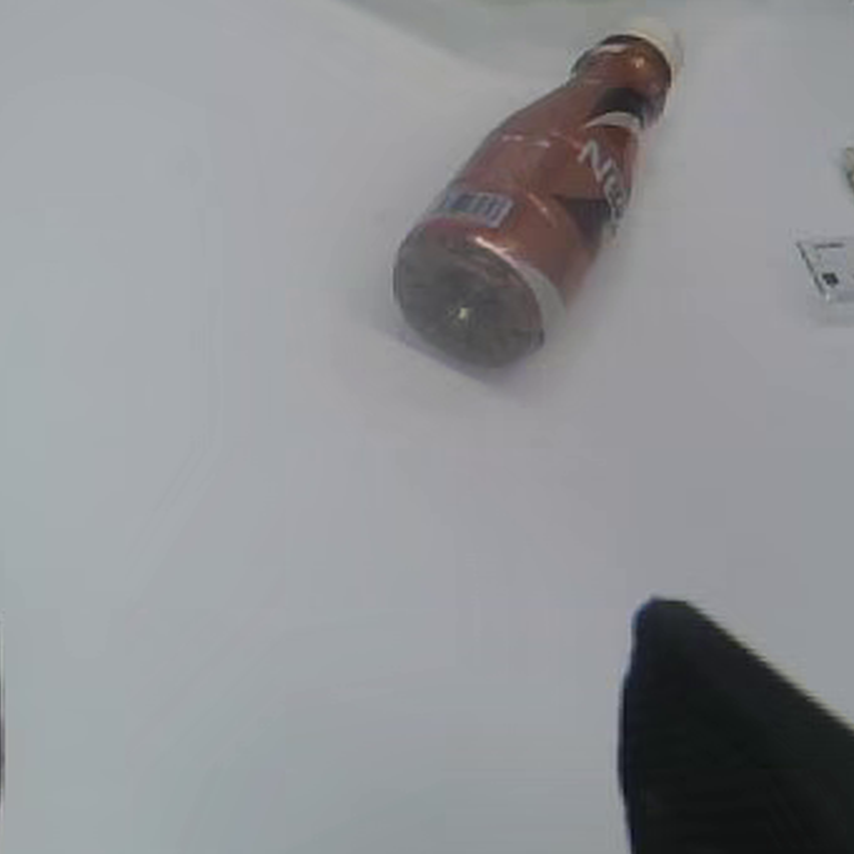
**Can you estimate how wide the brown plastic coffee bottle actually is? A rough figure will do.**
roughly 2 in

